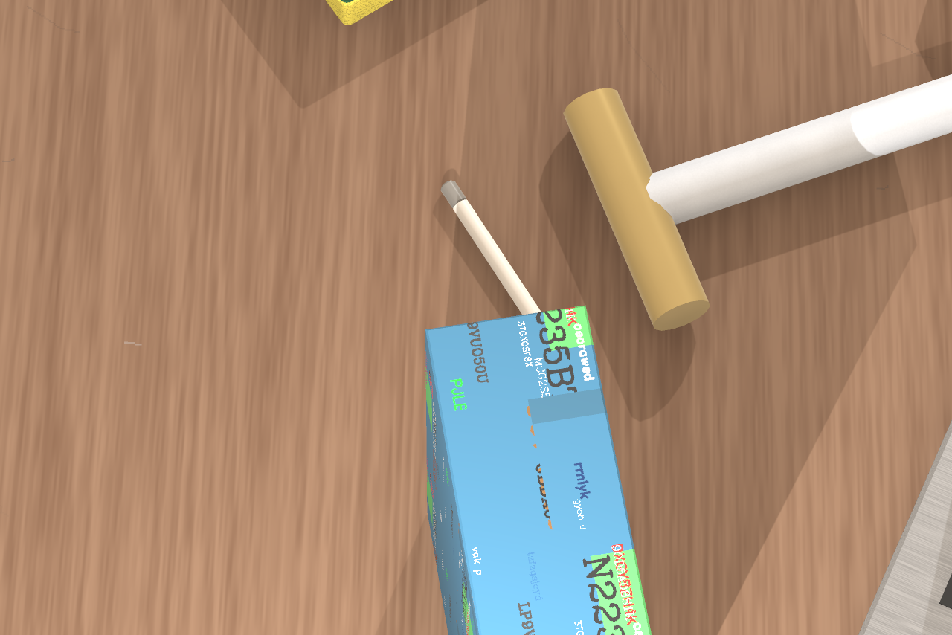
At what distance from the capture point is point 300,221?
1255mm

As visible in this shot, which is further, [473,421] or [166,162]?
[166,162]

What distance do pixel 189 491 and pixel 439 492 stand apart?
0.546 ft

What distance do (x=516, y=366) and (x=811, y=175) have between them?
0.955ft

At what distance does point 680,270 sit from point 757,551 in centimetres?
12.7

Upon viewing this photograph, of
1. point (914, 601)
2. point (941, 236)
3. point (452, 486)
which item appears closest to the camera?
point (452, 486)

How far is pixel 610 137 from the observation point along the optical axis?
4.079 ft

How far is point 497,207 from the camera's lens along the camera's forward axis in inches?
49.55

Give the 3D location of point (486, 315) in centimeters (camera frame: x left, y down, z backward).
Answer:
(-0.4, -0.1, -123.8)

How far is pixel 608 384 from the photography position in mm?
1226

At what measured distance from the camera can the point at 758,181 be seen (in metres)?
1.242

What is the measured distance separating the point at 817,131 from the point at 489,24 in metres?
0.162

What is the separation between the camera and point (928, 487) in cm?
119.7

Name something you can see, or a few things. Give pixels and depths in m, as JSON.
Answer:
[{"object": "hammer", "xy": [727, 178], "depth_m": 1.238}]

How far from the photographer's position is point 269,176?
126.3 centimetres

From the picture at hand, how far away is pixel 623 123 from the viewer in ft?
4.097

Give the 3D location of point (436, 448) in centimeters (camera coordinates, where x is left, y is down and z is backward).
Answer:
(1.5, 5.0, -105.9)

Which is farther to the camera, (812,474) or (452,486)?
(812,474)
